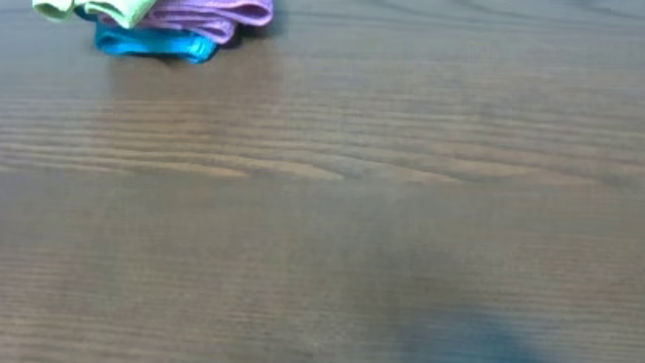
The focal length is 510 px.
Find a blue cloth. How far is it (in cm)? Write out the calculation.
Location: (120, 41)
Edge pixels: (94, 32), (212, 54)
Apparent size = √((212 − 94)² + (54 − 32)²) = 120 px
True size ≈ 10.2 cm
Distance = focal length × true size / apparent size = 510 × 10.2 / 120 = 43.4 cm
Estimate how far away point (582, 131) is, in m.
0.345
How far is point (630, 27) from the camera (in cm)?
43.9
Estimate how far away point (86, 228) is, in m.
0.293
